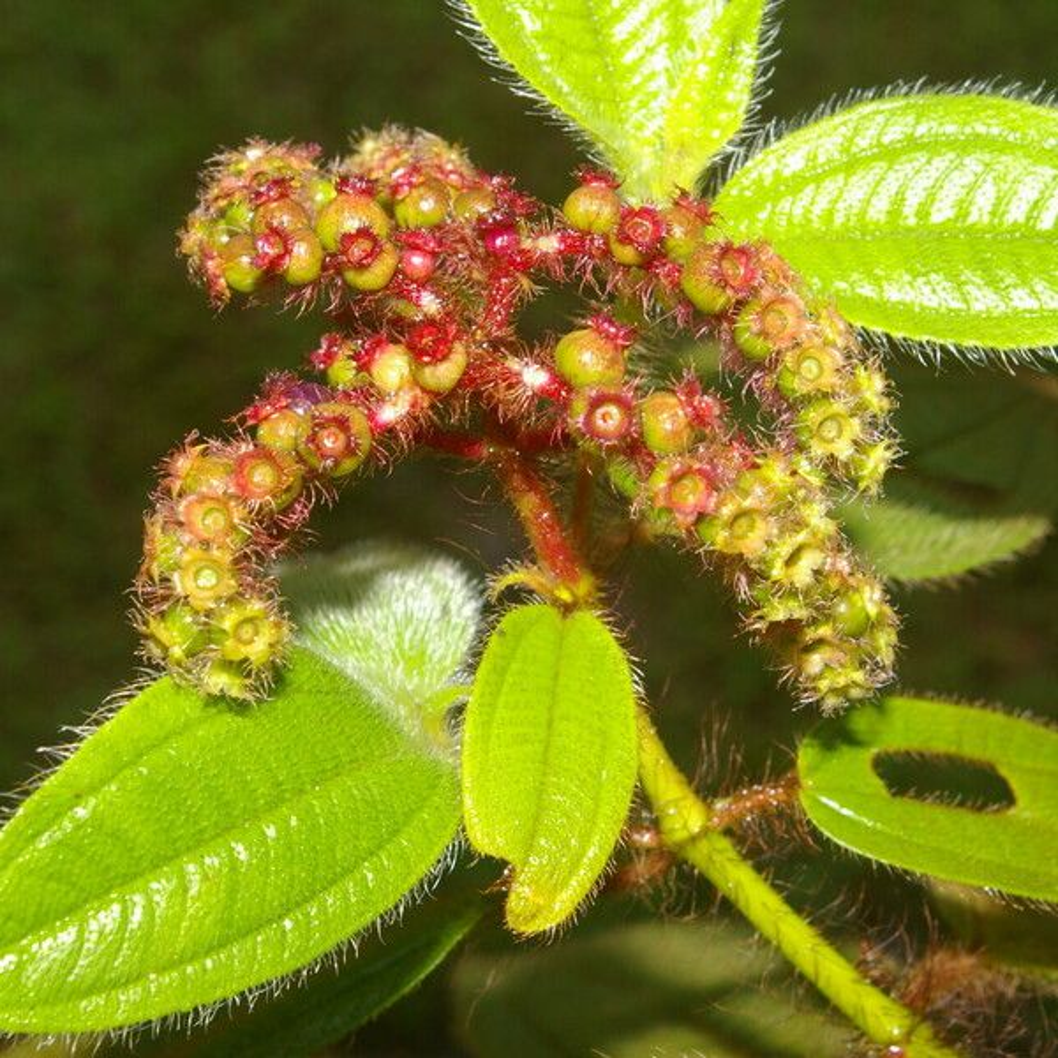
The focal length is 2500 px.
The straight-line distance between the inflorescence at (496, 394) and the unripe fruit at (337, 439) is 1.4cm.
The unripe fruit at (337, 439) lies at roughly 17.0cm from the camera.
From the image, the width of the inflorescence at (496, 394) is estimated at 4.9cm.
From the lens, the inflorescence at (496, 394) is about 17.8cm away.
